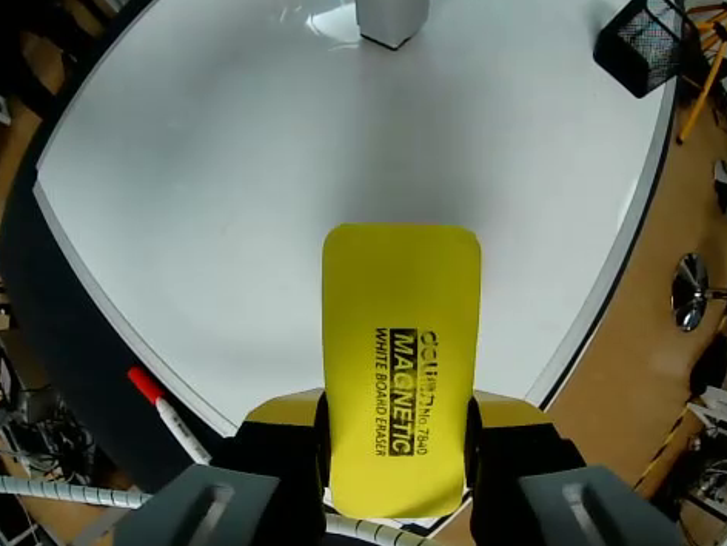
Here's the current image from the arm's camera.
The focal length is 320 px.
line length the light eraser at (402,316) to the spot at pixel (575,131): 25 cm
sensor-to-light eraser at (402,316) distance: 9 cm
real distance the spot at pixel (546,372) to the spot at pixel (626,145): 22 cm
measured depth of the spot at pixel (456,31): 22 cm
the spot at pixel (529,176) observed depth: 22 cm
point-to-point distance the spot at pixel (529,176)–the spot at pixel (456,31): 15 cm
